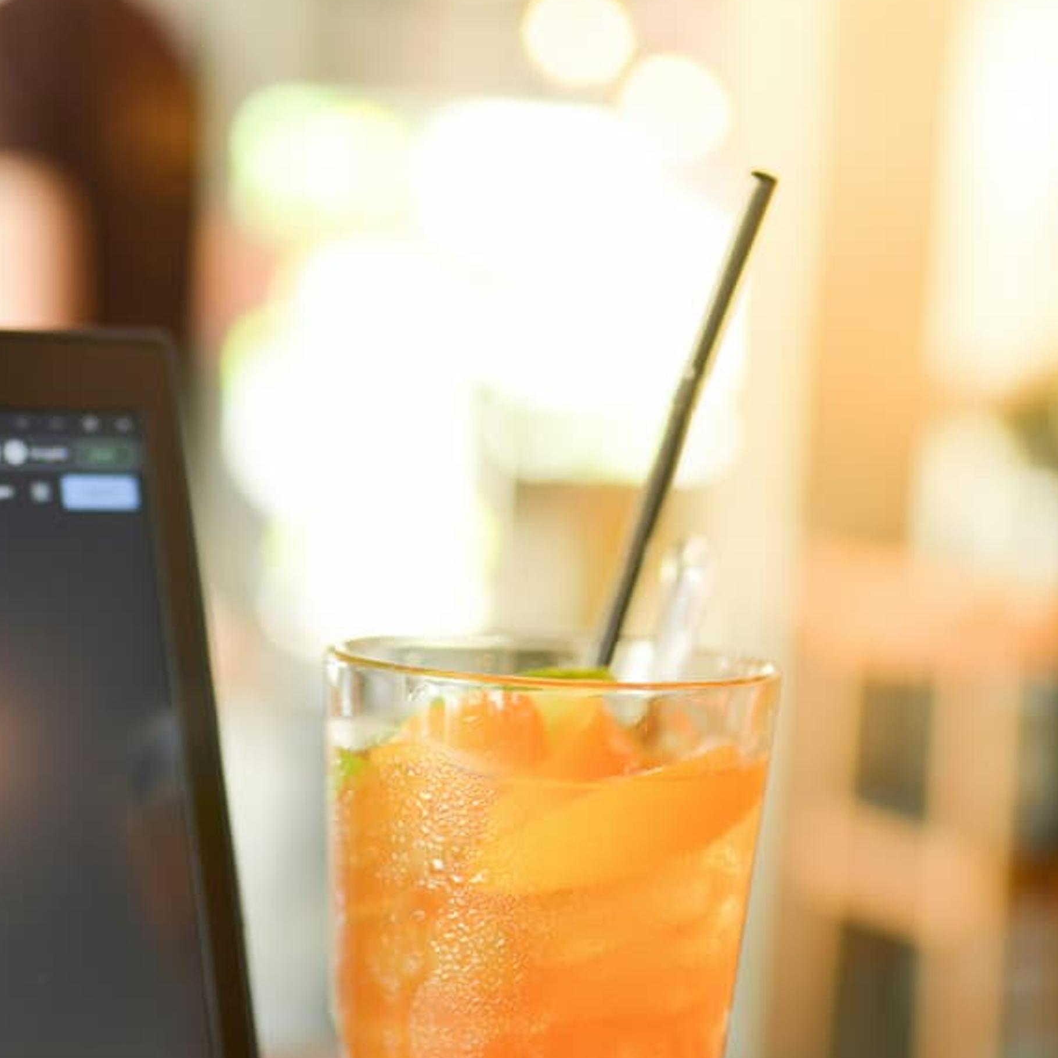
[request] Guess how far the surface at (x=60, y=730) is from the lens. In cm, please. No need to be exact. Spell it out.
[reply] forty-eight centimetres
[request] How far does the camera sit from the black straw, in cm? No need to be exact. Spell it out.
[reply] forty-nine centimetres
[request] Estimate the camera's range to the surface at (x=61, y=721). In cm, please. No need to be exact. Spell it out.
[reply] forty-eight centimetres
